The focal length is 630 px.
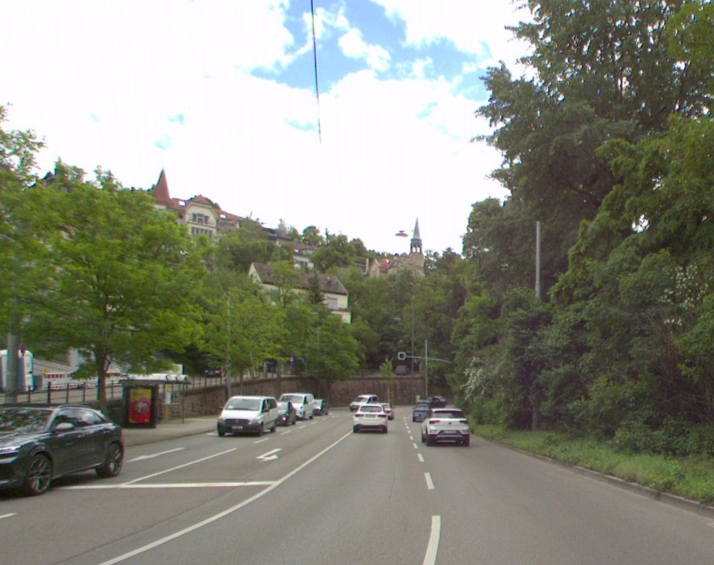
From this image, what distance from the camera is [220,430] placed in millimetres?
37125

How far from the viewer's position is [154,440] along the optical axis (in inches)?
1122

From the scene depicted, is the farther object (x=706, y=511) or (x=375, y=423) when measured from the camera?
(x=375, y=423)

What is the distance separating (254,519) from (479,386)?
3262 cm

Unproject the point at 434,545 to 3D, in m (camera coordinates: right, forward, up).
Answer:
(0.83, 7.08, -2.97)

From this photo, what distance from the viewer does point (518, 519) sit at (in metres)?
8.38

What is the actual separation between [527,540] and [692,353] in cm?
734

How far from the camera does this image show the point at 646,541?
20.3 ft

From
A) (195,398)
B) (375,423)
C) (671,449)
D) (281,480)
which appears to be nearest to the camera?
(671,449)

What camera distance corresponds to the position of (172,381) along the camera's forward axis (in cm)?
3800

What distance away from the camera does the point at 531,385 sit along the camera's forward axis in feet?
84.5

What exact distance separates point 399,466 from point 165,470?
601 centimetres

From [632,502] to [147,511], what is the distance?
7.92 meters

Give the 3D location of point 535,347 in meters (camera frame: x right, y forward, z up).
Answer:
(6.47, 22.79, -2.16)

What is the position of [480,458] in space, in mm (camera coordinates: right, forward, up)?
(3683, 18979, -5242)

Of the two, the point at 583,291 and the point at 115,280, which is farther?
the point at 115,280

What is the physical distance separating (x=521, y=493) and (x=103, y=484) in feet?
31.2

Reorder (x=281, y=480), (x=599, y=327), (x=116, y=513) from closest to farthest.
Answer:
1. (x=116, y=513)
2. (x=281, y=480)
3. (x=599, y=327)

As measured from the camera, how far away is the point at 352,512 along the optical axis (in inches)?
392

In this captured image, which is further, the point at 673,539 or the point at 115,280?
the point at 115,280

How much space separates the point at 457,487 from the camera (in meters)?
12.4

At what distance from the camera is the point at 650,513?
8006 millimetres

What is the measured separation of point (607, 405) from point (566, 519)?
8.65 m
